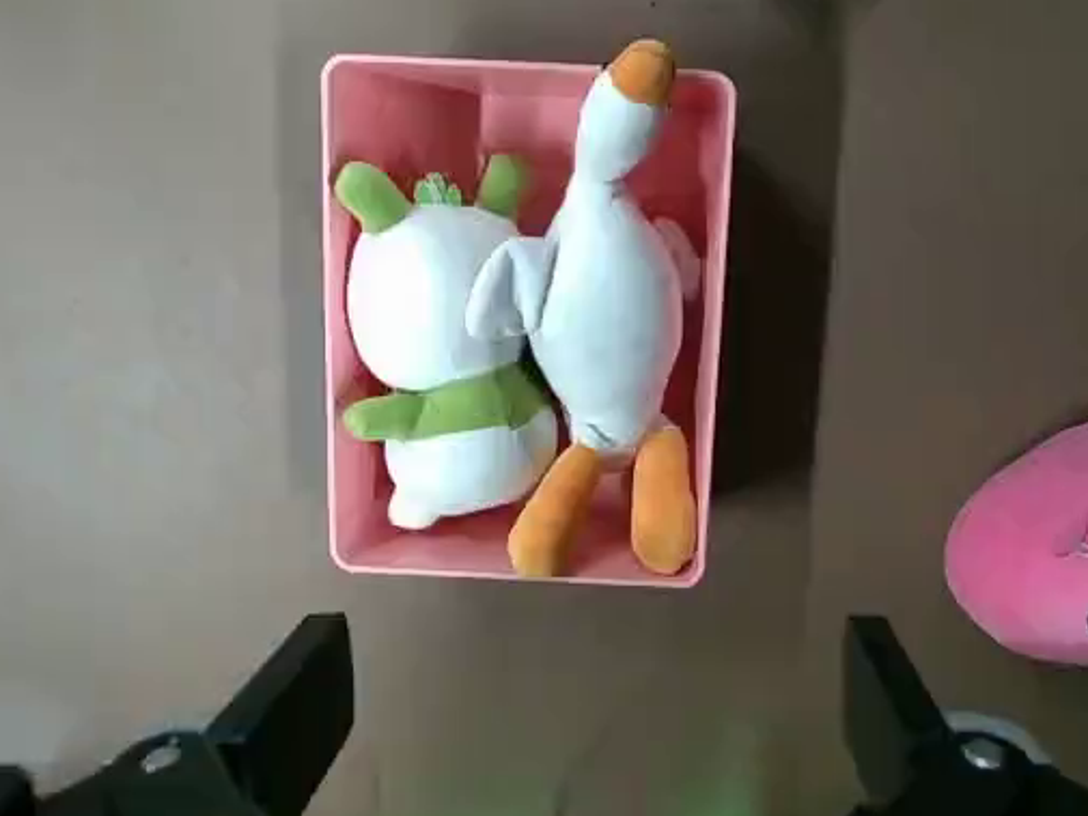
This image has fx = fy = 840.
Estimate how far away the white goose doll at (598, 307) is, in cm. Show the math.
Real span ≈ 13.5 cm
Endpoints: (468, 307), (681, 307)
Span in pixels = 681 − 468 = 213 px
Depth = focal length × real span ÷ span in pixels = 840 × 13.5 ÷ 213 = 53.2 cm
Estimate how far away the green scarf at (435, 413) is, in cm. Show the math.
Real span ≈ 12.0 cm
Endpoints: (351, 434), (539, 389)
Span in pixels = √((539 − 351)² + (434 − 389)²) = 193 px
Depth = focal length × real span ÷ span in pixels = 840 × 12.0 ÷ 193 = 52.2 cm
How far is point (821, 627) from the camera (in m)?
0.645
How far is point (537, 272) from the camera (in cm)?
50.7
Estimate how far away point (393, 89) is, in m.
0.528
